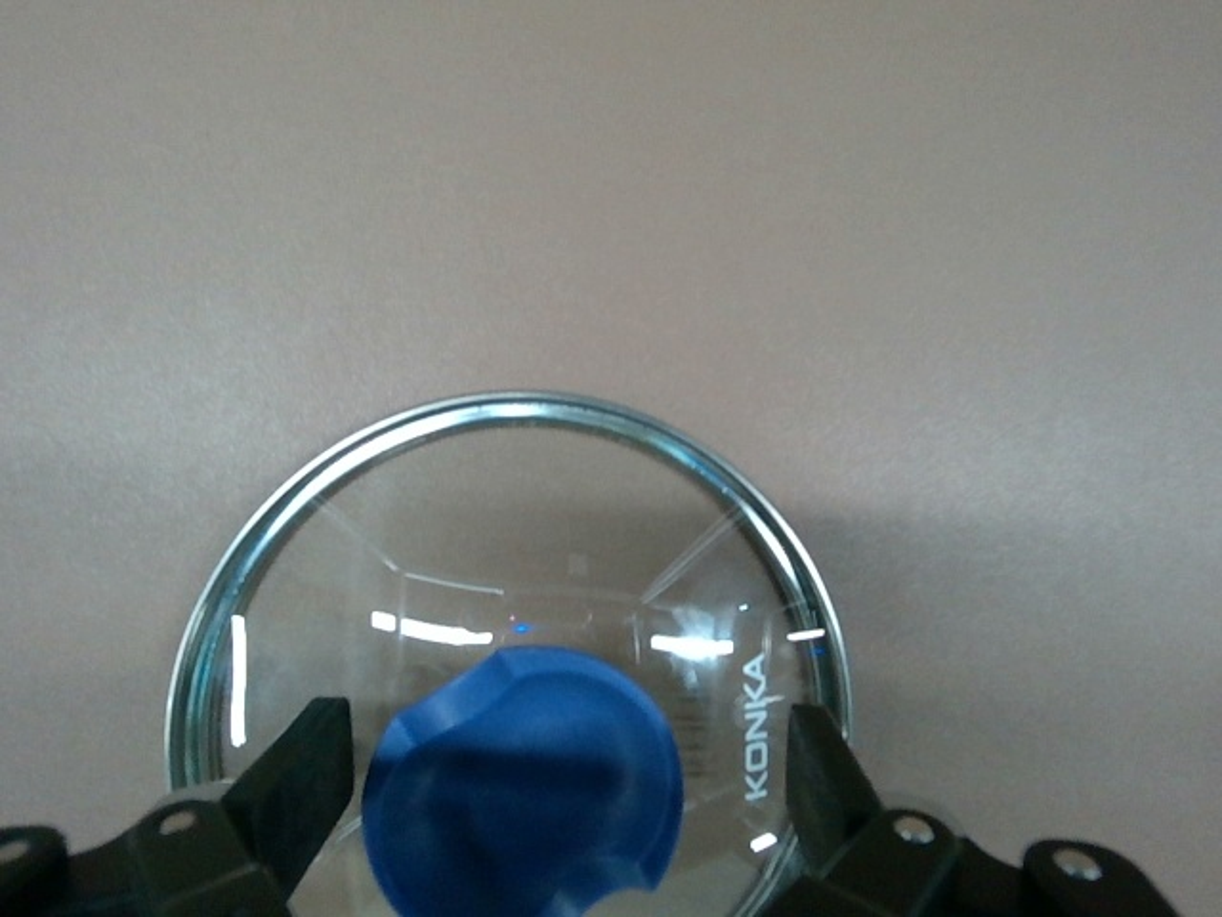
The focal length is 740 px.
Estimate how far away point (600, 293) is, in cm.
20.3
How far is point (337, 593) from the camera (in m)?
0.191
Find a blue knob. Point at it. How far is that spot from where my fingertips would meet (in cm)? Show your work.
Where the fingertips would meet: pixel (570, 746), depth ≈ 16.4 cm
Blue knob: pixel (524, 791), depth ≈ 14.2 cm
Forward = object depth - fingertip depth = 14.2 - 16.4 = -2.2 cm
Right of the fingertips ≈ -0.8 cm
Down from the fingertips ≈ 0.0 cm
Straight-line distance = √(forward² + right² + down²) = √((-2.2)² + (-0.8)² + 0.0²) = 2.3 cm
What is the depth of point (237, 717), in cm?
18.7
